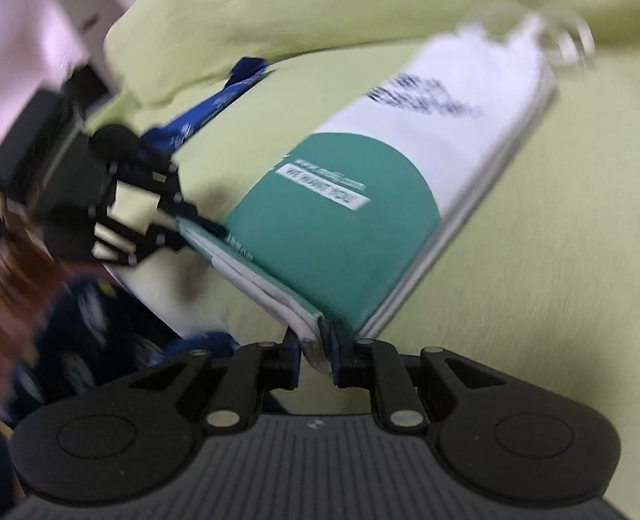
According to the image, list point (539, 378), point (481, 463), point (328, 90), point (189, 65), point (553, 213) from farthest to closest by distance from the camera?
point (189, 65)
point (328, 90)
point (553, 213)
point (539, 378)
point (481, 463)

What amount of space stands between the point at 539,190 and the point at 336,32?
1.614 feet

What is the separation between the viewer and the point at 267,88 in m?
0.57

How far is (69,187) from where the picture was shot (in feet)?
0.69

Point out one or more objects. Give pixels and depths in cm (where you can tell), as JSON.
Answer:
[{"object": "bag", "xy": [334, 235]}, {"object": "blue strap", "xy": [213, 105], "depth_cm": 57.5}]

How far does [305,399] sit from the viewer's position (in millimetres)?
200

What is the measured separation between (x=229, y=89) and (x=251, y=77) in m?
0.06

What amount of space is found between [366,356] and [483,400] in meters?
0.04

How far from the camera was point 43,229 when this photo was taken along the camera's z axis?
20.7 cm

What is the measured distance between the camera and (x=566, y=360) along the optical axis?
15.3 centimetres

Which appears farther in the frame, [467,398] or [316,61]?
[316,61]

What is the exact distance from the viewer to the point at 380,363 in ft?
0.28

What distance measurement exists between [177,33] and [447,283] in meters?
0.96

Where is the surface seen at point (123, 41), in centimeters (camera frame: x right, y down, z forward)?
(-73.2, -81.7, 79.9)

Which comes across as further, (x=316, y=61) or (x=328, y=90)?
(x=316, y=61)

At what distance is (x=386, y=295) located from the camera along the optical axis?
21.5cm

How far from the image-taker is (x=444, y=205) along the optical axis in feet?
0.76

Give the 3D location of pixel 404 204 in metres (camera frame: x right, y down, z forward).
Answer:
(0.066, -0.044, 0.241)
